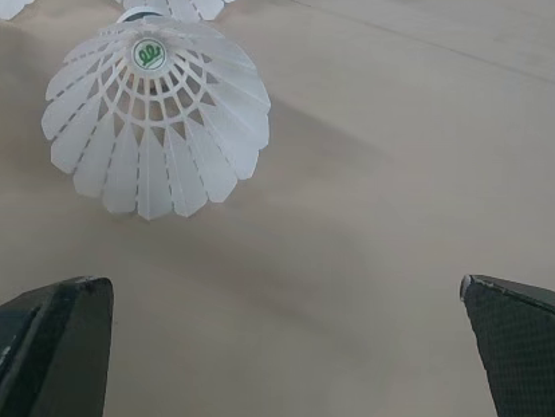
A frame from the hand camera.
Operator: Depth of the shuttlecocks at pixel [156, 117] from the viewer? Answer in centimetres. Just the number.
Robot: 18.5
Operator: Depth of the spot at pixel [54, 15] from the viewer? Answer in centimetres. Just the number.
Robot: 22.7
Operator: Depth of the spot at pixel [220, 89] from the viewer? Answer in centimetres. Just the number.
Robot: 18.7
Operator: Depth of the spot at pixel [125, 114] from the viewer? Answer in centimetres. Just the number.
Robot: 18.2
